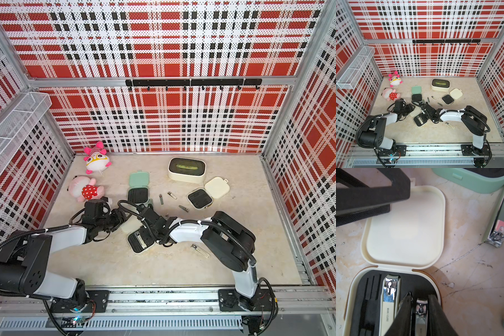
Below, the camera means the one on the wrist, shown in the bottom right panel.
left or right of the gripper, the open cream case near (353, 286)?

left

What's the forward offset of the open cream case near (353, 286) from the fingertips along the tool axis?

2.2 cm

